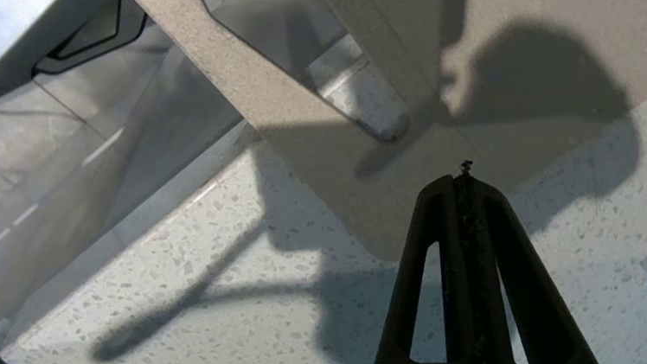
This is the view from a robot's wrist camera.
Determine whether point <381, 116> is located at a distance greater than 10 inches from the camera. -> no
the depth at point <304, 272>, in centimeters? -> 25.3 centimeters
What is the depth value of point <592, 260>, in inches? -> 10.7 inches
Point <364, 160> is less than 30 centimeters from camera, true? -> yes
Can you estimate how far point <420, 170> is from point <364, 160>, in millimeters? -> 25 millimeters
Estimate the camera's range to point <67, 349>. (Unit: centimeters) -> 26.3 centimeters
